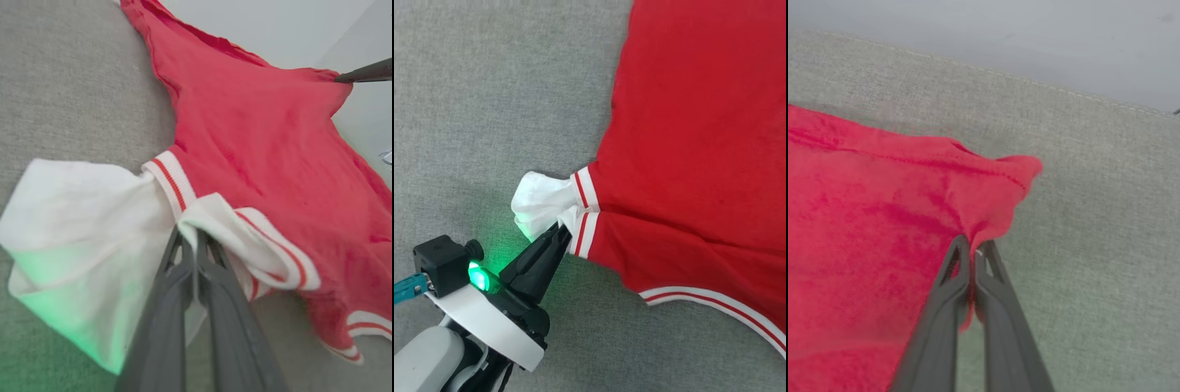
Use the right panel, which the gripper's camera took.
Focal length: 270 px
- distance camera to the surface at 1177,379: 17cm.
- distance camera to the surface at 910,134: 17cm.
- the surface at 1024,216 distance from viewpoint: 17cm.
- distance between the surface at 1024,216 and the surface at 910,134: 9cm.
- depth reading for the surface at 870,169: 16cm.
